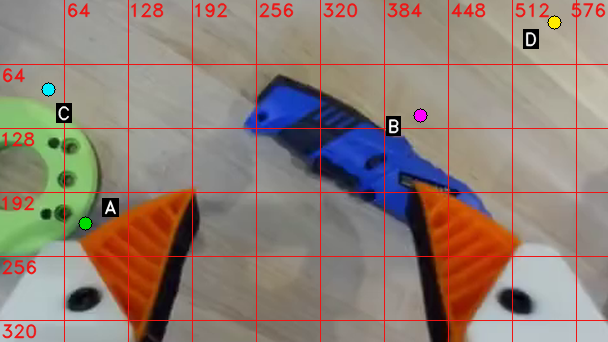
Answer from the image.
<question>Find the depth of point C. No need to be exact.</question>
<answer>28cm</answer>
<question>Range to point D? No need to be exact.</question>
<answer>46cm</answer>
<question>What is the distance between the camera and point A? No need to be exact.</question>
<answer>28cm</answer>
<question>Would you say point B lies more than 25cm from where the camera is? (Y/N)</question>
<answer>Y</answer>
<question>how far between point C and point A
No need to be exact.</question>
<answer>8cm</answer>
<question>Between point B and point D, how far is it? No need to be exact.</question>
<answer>19cm</answer>
